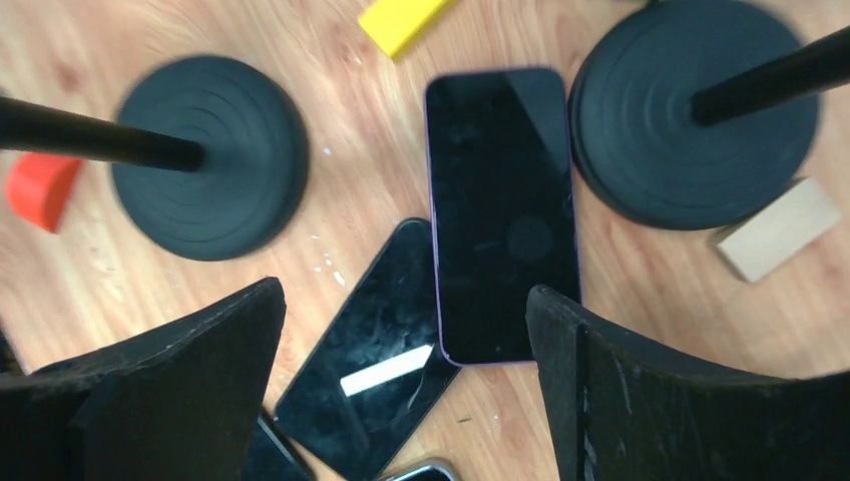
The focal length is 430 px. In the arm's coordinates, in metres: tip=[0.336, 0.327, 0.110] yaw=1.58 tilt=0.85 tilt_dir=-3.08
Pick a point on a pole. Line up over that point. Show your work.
Pole: at (807, 72)
Where the gripper would land: (421, 268)
Offset right in the picture ≈ 0.129 m
Offset up in the picture ≈ 0.069 m
Picture right, in the arm's axes = (cos(yaw), sin(yaw)) = (cos(1.58), sin(1.58)) = (-0.009, 1.000)
Picture up, in the arm's axes = (-sin(yaw), cos(yaw)) = (-1.000, -0.009)
Move = offset right * picture right + offset up * picture up = 0.129 * (-0.009, 1.000) + 0.069 * (-1.000, -0.009) = (-0.070, 0.128) m
New position = tip + move = (0.336, 0.327) + (-0.070, 0.128) = (0.266, 0.455) m
Distance to move = sqrt((-0.070)^2 + 0.128^2) = 0.146 m
Lined up already (within 0.02 m)? 0.146 >= 0.02, so no
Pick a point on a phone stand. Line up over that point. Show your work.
Phone stand: at (695, 102)
Where the gripper would land: (421, 268)
Offset right in the picture ≈ 0.126 m
Offset up in the picture ≈ 0.076 m
Picture right, in the arm's axes = (cos(yaw), sin(yaw)) = (cos(1.58), sin(1.58)) = (-0.009, 1.000)
Picture up, in the arm's axes = (-sin(yaw), cos(yaw)) = (-1.000, -0.009)
Move = offset right * picture right + offset up * picture up = 0.126 * (-0.009, 1.000) + 0.076 * (-1.000, -0.009) = (-0.077, 0.125) m
New position = tip + move = (0.336, 0.327) + (-0.077, 0.125) = (0.259, 0.452) m
Distance to move = sqrt((-0.077)^2 + 0.125^2) = 0.147 m
Lined up already (within 0.02 m)? 0.147 >= 0.02, so no
